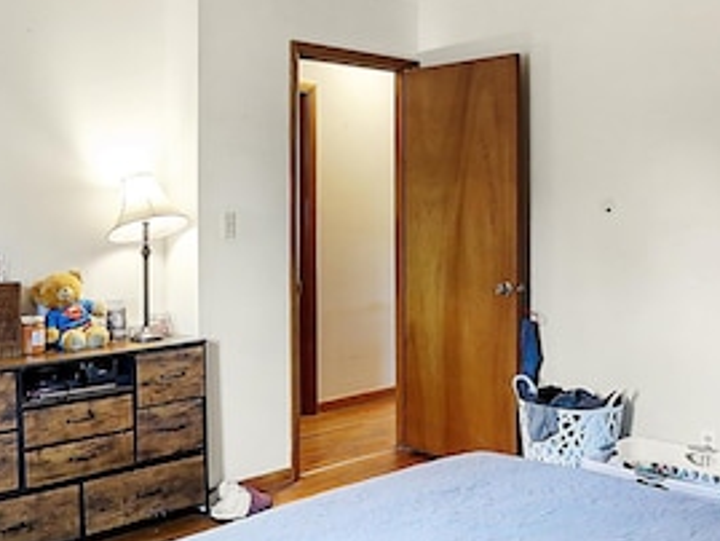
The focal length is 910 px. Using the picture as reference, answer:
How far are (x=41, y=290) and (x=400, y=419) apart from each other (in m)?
2.14

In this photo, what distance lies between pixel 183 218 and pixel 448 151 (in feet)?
4.89

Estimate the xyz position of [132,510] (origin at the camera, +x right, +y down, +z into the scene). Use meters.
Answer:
(-0.90, 0.94, 3.68)

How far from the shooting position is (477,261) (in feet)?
15.2

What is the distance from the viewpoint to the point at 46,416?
11.2ft

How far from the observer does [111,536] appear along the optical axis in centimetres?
369

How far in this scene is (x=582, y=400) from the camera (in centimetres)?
423

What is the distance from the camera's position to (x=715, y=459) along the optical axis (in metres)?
3.85

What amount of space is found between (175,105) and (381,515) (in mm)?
2590

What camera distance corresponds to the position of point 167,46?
4.18m

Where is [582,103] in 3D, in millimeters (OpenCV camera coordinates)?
(1054, -798, 4286)

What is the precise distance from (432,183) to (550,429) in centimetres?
143

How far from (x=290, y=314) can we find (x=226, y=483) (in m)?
0.83

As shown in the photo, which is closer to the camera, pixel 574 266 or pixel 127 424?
pixel 127 424

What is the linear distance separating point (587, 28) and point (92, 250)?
97.9 inches

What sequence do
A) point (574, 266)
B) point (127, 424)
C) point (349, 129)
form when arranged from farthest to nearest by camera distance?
point (349, 129) > point (574, 266) > point (127, 424)

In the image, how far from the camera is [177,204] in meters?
4.11

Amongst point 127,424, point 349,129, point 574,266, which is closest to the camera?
point 127,424

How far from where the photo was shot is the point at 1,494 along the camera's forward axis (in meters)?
3.32

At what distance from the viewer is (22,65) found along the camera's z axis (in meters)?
3.74

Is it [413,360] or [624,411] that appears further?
[413,360]

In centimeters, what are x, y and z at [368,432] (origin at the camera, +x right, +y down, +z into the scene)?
(5, 94, 544)

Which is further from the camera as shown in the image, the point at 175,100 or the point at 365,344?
the point at 365,344
